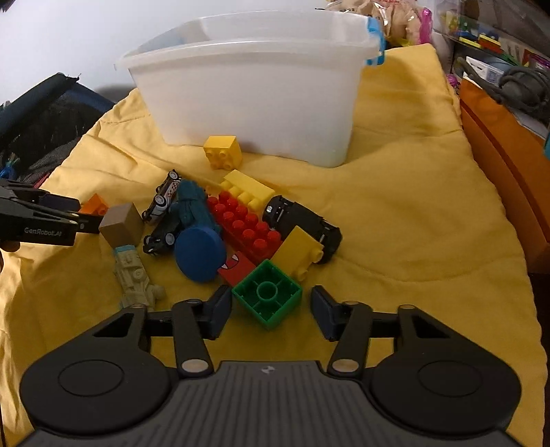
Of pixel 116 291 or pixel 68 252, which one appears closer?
pixel 116 291

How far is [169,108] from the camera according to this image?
254 mm

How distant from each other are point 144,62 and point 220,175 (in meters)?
0.148

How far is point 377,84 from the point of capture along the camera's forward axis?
324mm

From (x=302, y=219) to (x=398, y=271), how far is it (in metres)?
0.081

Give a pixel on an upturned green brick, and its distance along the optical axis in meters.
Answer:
(267, 297), 0.159 meters

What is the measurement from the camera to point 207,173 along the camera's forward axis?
0.874ft

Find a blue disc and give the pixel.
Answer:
(200, 252)

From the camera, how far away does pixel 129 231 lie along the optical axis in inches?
7.72

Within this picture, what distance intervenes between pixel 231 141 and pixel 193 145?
0.266 ft

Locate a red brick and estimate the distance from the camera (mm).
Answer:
[246,227], 189 mm

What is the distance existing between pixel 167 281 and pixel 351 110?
212 millimetres

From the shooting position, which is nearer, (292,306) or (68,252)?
(292,306)

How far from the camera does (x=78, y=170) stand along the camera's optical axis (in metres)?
0.286

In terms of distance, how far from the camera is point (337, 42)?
0.142 metres

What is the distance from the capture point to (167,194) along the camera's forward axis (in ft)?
0.732

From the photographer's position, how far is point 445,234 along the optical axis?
0.178 metres

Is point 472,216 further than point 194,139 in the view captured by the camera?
No

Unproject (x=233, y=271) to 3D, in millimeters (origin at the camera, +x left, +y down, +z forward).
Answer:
(26, 26, 166)

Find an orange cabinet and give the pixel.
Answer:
[505, 151]

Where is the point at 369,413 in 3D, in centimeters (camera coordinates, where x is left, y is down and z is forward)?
(-2.0, 3.7, 4.1)
